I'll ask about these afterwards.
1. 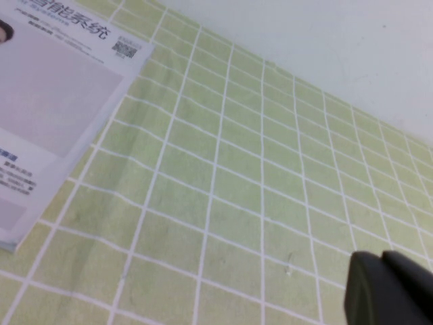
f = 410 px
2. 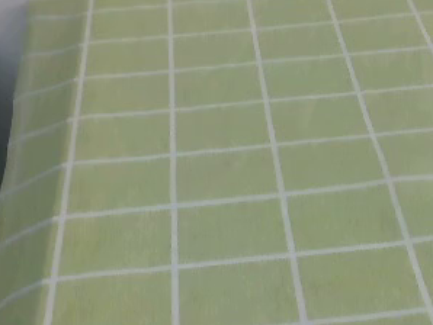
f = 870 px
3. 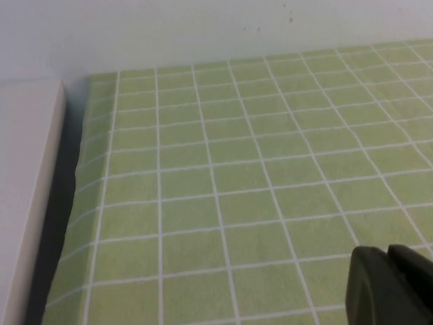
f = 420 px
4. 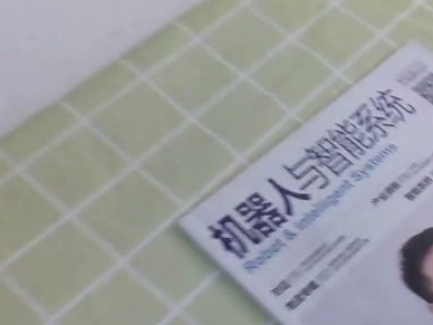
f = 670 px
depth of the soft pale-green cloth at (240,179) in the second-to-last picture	15.1 in
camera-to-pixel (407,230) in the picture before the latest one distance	12.8 in
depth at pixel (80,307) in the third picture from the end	13.8 in
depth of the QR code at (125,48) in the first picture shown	16.8 in
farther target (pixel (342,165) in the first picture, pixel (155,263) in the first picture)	pixel (342,165) in the first picture
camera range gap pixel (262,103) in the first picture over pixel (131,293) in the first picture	9.8 in
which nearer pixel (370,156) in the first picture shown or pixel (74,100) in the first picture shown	pixel (74,100) in the first picture shown
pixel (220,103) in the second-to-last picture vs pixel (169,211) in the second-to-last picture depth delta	5.4 in
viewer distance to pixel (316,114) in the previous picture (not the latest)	18.2 in
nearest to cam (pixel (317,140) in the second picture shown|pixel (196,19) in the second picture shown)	pixel (317,140) in the second picture shown
